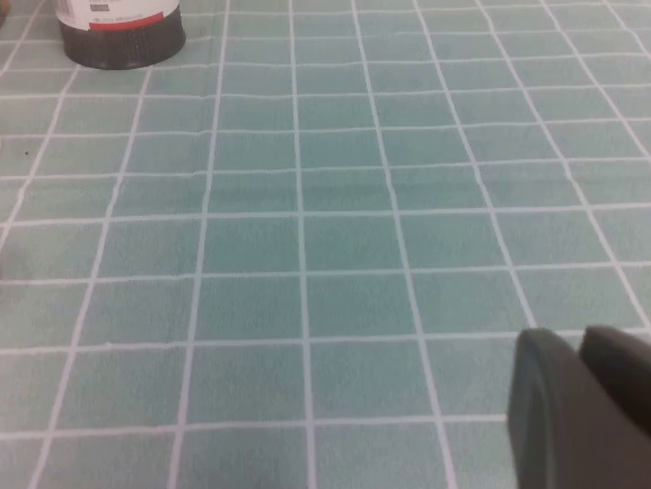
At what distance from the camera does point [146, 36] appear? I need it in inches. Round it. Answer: About 18 in.
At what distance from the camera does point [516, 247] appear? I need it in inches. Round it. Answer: About 13 in.
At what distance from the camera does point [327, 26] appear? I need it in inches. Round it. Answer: About 20 in.
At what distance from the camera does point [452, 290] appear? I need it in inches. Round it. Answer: About 12 in.
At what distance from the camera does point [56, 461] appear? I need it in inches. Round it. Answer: About 9 in.
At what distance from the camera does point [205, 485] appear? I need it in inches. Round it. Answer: About 9 in.
